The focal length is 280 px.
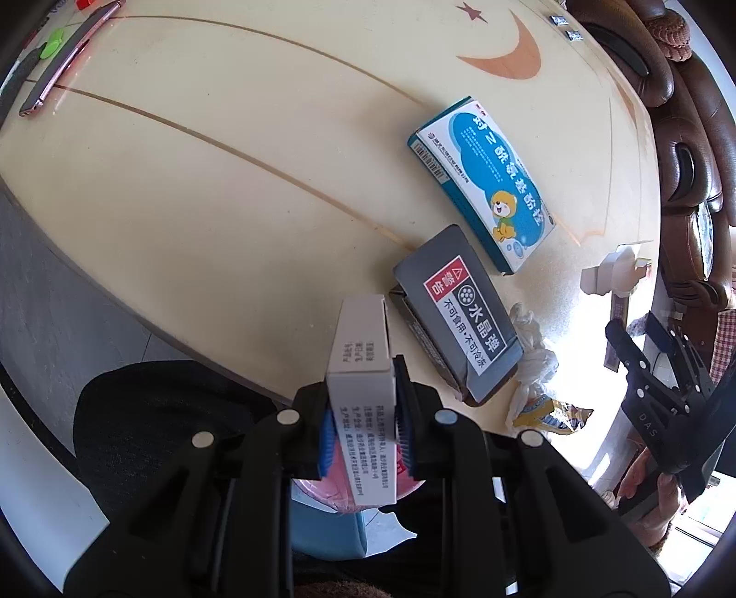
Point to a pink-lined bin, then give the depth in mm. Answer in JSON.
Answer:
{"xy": [338, 491], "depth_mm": 404}

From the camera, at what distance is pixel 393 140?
0.537ft

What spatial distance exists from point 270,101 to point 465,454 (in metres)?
0.20

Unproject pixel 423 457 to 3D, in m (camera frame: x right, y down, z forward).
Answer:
(0.015, 0.042, 0.065)

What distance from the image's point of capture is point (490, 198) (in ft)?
0.52

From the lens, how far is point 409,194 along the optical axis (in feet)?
0.55

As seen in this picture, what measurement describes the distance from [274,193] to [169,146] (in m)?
0.08

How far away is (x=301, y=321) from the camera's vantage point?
0.16 m

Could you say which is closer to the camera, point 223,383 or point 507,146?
point 507,146

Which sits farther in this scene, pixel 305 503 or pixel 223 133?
pixel 305 503

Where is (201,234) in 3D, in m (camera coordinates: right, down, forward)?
(-0.097, -0.036, 0.142)

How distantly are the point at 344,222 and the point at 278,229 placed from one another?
39 mm

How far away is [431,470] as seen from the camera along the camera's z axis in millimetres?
63

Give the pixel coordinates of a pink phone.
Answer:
[70, 59]

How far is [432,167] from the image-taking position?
16.2cm

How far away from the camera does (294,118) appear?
0.485 feet

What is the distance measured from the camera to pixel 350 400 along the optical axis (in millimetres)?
87

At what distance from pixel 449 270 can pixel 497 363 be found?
6.8cm

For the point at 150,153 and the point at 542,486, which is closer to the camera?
the point at 542,486

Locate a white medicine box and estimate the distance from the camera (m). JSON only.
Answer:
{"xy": [362, 369], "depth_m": 0.085}
